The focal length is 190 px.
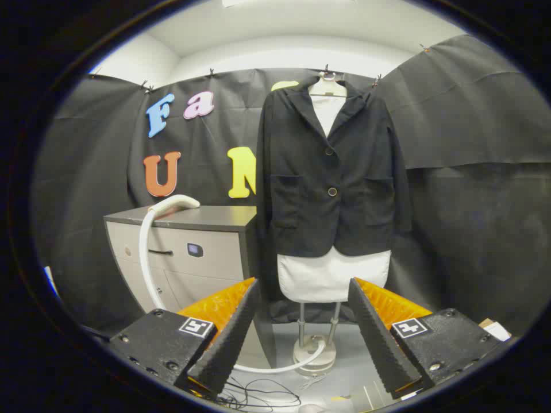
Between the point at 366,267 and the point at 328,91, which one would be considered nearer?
the point at 366,267

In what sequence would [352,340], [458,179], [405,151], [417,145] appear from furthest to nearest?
[352,340] > [405,151] > [417,145] > [458,179]

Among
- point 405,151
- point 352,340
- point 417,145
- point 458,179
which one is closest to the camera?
point 458,179

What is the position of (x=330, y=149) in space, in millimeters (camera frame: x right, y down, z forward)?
(139, -175, 449)

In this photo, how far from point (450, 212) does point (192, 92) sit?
158.7 cm

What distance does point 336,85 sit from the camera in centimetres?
47.7

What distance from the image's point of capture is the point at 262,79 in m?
0.893

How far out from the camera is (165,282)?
435mm

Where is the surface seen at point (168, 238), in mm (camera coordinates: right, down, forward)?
(-280, 90, 411)

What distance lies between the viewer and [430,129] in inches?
19.41

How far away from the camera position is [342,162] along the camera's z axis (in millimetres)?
455

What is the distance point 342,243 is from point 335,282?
0.429 ft

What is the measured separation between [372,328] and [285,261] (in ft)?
1.323

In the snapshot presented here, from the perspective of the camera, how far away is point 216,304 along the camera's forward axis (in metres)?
0.101

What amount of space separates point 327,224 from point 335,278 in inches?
6.74

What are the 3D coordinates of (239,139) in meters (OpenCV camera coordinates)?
(-0.212, -0.420, 0.948)

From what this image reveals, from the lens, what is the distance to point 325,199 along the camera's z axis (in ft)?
1.491

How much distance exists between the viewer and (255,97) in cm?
91.3

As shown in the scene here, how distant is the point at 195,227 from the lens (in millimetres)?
400

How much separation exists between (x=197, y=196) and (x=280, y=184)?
2.248 feet

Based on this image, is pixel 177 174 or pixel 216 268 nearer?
pixel 216 268

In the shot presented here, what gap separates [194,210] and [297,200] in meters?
0.358

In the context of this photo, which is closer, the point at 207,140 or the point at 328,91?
the point at 328,91
